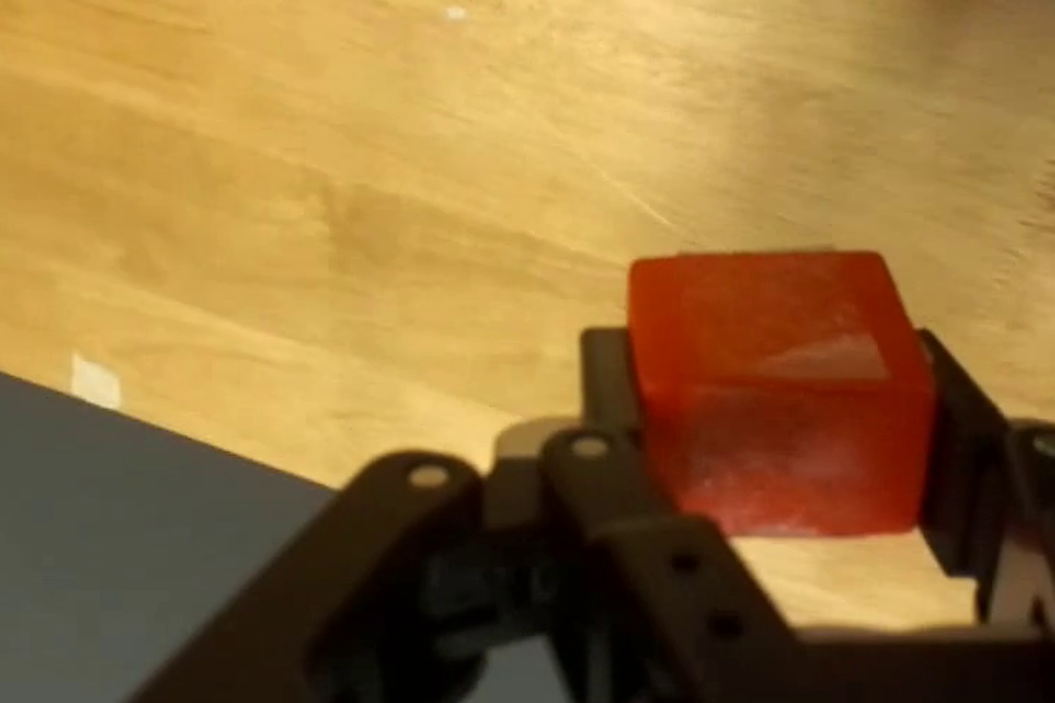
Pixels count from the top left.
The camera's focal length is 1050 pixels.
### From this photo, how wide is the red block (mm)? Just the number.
40

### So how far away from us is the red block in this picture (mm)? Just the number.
137

